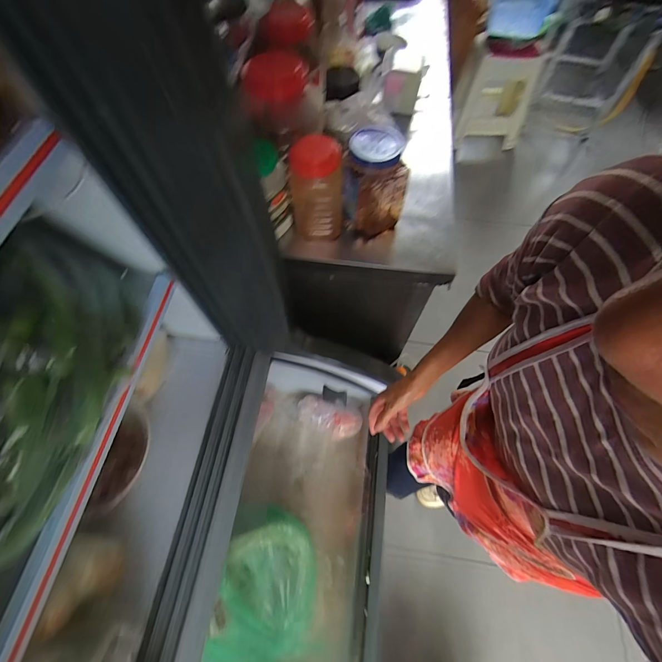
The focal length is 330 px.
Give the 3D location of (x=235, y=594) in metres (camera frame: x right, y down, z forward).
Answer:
(-0.174, 0.479, 0.591)

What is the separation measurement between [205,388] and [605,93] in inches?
91.61

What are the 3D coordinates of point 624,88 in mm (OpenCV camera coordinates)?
(1434, -1187, 1593)

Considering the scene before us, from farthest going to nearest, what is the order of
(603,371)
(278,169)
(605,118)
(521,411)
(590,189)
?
(605,118) > (278,169) > (521,411) > (590,189) > (603,371)

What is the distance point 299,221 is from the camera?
68.3 cm

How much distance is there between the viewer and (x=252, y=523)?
2.184 feet

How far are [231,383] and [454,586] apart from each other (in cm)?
105.5

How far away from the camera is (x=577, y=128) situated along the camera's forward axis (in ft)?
5.934

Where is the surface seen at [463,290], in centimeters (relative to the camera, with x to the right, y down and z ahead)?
(63.4, -19.3, 156.3)

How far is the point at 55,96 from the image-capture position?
228mm

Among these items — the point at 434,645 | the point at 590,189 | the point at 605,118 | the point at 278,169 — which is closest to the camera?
the point at 590,189

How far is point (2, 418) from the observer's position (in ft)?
0.956

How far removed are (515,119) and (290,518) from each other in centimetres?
227.8

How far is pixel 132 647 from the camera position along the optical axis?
40.3 centimetres

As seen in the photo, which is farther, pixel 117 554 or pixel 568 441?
pixel 117 554

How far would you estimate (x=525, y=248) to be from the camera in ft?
1.004

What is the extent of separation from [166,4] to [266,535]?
76.7 cm

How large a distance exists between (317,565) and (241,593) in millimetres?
207

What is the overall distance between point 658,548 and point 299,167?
59.7cm

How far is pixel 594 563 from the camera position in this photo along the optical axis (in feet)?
0.736

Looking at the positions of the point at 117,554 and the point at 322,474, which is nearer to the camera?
the point at 117,554

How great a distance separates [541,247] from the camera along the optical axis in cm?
28.1

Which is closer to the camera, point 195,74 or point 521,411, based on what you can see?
point 195,74
